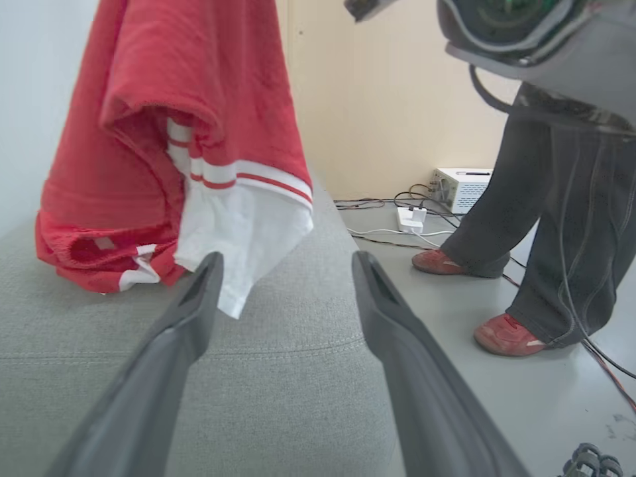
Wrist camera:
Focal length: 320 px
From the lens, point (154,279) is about 0.294 metres away.
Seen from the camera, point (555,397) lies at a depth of 0.639 metres.
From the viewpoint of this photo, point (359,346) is 0.308 metres away.
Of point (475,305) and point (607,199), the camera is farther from point (475,305).
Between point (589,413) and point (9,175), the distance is 1.170 metres.
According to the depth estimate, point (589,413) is 0.607 metres from the camera.
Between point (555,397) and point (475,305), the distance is 0.294 metres.
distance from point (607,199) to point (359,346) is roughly 0.584 metres
